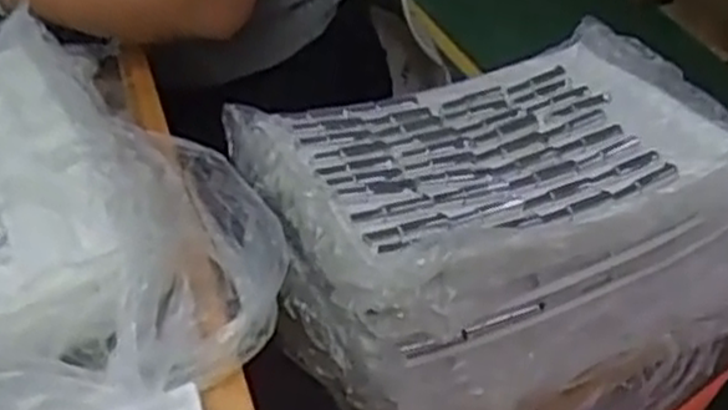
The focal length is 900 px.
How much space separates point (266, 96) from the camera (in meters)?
1.080

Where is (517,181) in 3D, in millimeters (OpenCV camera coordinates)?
(149, -23, 857)

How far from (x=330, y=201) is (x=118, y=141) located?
0.581 ft

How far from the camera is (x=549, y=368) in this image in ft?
2.697

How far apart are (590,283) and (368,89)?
1.460ft

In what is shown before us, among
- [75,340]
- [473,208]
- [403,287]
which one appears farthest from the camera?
[473,208]

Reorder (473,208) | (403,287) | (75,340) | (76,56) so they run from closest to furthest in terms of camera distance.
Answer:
(75,340) → (403,287) → (473,208) → (76,56)

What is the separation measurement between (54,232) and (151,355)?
160 millimetres

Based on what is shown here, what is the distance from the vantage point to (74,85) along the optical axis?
2.828ft

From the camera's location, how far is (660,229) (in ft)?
2.636

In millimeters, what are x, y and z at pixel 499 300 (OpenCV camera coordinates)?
(120, 85, 782)

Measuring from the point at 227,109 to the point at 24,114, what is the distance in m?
0.180

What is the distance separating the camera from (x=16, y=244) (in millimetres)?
677

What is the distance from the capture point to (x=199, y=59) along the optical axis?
3.386 feet

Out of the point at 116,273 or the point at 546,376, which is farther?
the point at 546,376

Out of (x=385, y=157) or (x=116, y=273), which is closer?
(x=116, y=273)

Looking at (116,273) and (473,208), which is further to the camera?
(473,208)

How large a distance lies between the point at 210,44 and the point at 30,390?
1.810 feet

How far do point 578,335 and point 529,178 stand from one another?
158 millimetres

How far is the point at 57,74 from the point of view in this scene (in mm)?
889

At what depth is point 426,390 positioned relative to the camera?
0.758 m

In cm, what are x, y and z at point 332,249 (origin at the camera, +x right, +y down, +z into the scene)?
(-2.4, 3.7, 74.6)

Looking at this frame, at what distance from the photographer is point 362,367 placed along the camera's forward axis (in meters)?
0.756
